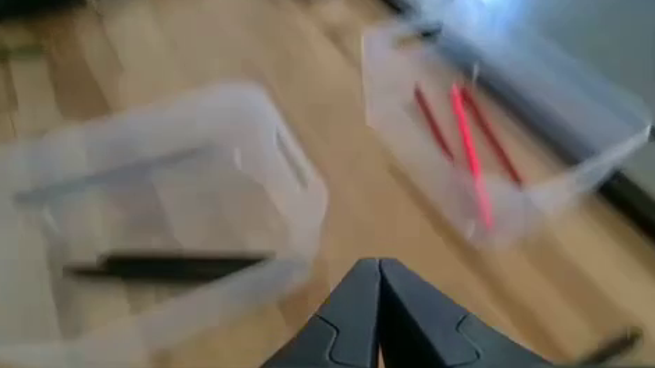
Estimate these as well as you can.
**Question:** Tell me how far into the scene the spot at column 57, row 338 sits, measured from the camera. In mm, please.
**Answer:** It's about 287 mm away.

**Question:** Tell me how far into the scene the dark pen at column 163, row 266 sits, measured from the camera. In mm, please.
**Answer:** It's about 318 mm away.

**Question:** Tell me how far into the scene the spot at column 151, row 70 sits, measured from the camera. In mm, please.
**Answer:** It's about 468 mm away.

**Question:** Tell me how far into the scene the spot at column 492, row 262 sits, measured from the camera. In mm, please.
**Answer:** It's about 329 mm away.

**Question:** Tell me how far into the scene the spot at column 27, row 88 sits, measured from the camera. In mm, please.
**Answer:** It's about 447 mm away.

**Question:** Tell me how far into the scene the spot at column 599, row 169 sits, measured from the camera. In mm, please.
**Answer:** It's about 307 mm away.

